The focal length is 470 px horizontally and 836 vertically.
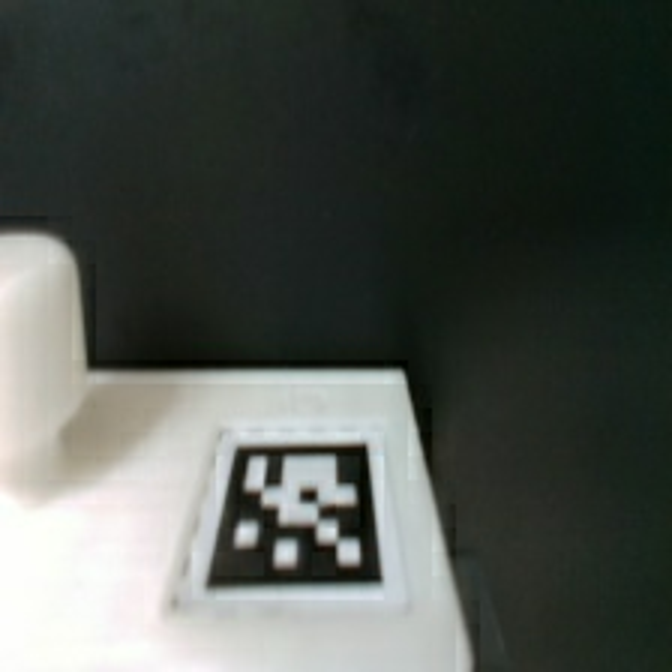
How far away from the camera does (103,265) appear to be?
0.083 metres

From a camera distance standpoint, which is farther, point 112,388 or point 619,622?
point 619,622

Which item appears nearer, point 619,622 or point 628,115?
point 628,115

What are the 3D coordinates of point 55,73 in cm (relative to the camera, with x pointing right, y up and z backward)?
(-4.6, 2.3, -7.7)

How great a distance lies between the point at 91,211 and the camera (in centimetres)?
8.1

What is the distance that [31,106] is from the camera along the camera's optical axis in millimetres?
77

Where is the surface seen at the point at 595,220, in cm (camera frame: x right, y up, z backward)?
(4.6, 1.1, -8.5)

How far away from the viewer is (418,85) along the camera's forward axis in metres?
0.079

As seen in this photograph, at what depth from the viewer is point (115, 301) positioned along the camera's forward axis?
0.084 m

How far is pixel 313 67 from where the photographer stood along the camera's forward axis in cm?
7.8

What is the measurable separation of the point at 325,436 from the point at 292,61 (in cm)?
3.5

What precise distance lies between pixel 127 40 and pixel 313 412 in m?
0.045

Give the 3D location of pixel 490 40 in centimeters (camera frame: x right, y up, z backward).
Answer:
(2.5, 2.7, -7.9)

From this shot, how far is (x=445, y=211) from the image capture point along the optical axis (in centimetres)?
8.4

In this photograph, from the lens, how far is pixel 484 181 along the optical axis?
0.083m

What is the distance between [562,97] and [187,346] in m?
0.070

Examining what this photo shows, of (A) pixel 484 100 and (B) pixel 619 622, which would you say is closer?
(A) pixel 484 100

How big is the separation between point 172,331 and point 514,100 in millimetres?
64

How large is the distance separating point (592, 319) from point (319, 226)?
52 mm

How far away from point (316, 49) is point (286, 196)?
0.048 ft

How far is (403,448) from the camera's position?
2.82 inches
